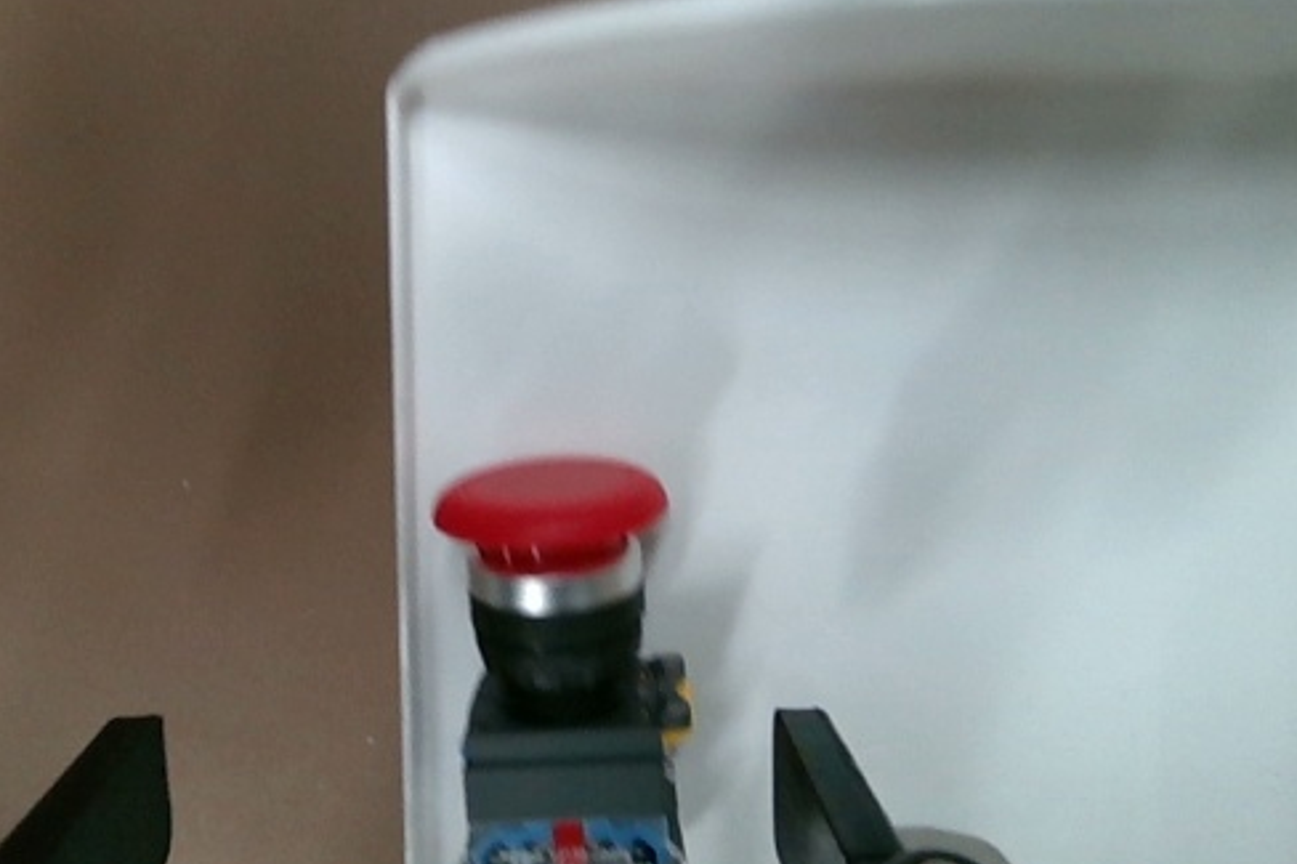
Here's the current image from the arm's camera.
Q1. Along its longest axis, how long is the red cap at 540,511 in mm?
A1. 50 millimeters.

